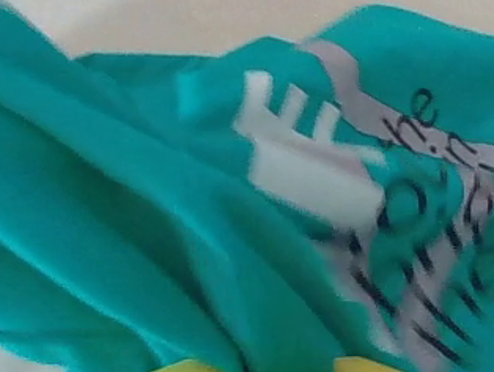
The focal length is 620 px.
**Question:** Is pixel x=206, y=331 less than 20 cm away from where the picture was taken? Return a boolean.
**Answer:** true

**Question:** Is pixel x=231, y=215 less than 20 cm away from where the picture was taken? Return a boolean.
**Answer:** true

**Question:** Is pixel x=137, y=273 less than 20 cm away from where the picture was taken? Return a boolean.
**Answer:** true

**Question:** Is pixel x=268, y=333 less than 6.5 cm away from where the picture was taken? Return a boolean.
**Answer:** false

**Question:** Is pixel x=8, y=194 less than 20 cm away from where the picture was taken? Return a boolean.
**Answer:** true

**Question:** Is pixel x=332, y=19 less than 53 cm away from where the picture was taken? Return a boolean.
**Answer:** true

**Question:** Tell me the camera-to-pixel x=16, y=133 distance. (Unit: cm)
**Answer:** It's about 9.2 cm away.

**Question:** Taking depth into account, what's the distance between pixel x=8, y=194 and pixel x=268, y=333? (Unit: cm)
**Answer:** Roughly 4.1 cm.

